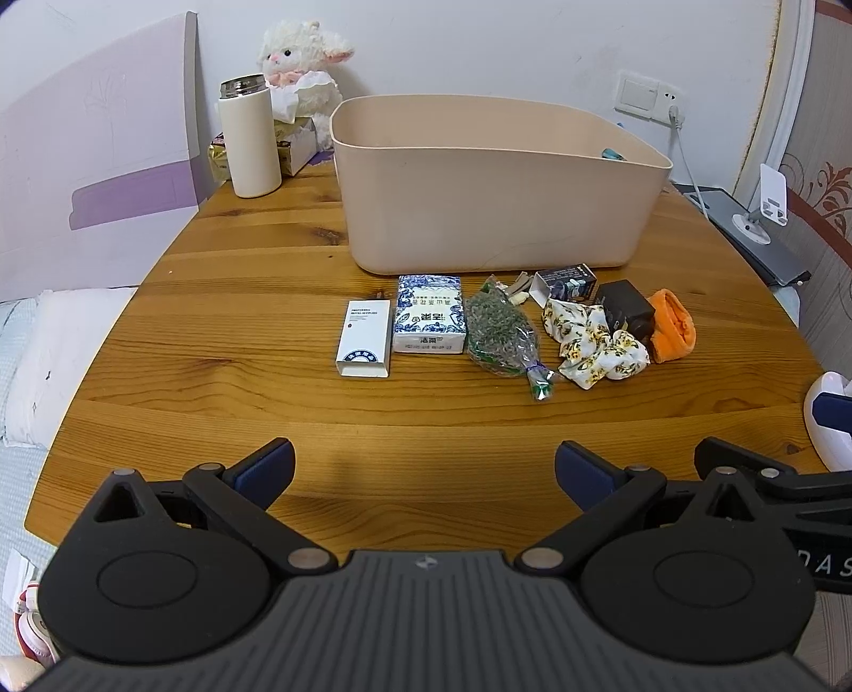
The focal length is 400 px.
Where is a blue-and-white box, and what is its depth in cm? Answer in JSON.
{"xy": [430, 309], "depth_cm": 27.5}
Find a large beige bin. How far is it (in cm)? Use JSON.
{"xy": [451, 183], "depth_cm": 26.1}
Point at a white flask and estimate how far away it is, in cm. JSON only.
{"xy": [244, 101], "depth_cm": 35.5}
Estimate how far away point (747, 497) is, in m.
0.064
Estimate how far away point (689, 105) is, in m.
0.585
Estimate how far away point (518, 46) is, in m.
0.543
